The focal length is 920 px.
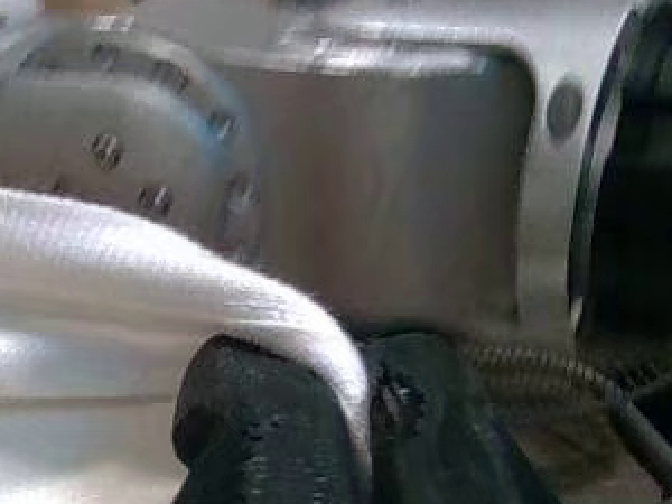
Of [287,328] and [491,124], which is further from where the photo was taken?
[491,124]

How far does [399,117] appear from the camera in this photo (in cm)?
14.8

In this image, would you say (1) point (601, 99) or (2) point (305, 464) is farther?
(1) point (601, 99)

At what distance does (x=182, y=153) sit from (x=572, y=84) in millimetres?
64

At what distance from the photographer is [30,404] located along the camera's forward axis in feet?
0.341

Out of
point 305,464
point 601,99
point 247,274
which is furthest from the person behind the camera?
point 601,99

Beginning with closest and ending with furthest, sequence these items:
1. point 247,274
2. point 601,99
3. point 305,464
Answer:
point 305,464 → point 247,274 → point 601,99

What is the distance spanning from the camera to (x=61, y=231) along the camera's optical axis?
9.5 centimetres

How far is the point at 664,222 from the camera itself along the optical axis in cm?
14.8

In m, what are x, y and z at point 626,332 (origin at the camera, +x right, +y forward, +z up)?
(0.050, 0.159, -0.014)

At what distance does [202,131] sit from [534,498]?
10.0cm

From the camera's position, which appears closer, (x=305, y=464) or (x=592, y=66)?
(x=305, y=464)

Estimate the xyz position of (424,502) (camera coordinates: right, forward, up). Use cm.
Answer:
(0.7, 6.7, -1.9)

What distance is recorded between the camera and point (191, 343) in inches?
3.78

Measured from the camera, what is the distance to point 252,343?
86 mm

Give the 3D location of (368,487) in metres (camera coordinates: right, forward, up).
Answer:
(0.003, 0.073, -0.019)

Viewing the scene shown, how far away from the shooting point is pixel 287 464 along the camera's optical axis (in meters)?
0.068

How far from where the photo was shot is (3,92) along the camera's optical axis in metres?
0.166

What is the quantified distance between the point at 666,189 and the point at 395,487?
0.307 feet

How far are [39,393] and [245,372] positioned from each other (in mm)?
35

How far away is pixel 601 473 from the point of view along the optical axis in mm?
776

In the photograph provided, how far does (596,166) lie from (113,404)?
8.6cm

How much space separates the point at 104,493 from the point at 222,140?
70 millimetres
